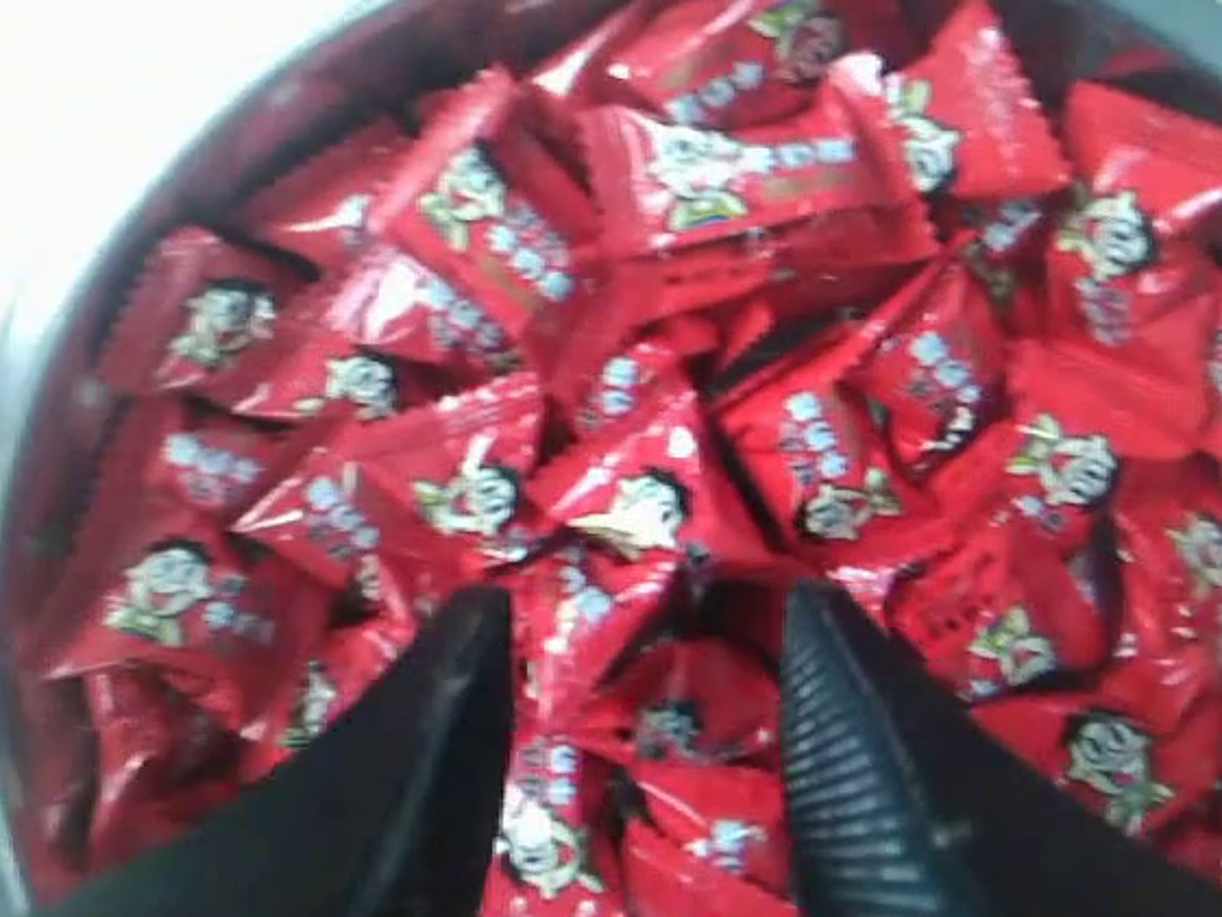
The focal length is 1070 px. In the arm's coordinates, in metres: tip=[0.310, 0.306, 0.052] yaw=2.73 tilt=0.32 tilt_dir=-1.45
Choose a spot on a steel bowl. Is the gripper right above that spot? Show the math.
Steel bowl: at (40, 406)
Going straight down, the gripper lands at: (689, 567)
Offset right in the image ≈ -0.096 m
Offset up in the image ≈ 0.022 m
Image right, in the arm's axes = (cos(yaw), sin(yaw)) = (cos(2.73), sin(2.73)) = (-0.916, 0.400)
Image up, in the arm's axes = (-sin(yaw), cos(yaw)) = (-0.400, -0.916)
Move = offset right * image right + offset up * image up = -0.096 * (-0.916, 0.400) + 0.022 * (-0.400, -0.916) = (0.079, -0.059) m
Goal = tip + move = (0.310, 0.306) + (0.079, -0.059) = (0.389, 0.247) m
Distance to move = sqrt(0.079^2 + (-0.059)^2) = 0.099 m
Lined up (within 0.02 m)? 0.099 >= 0.02, so no
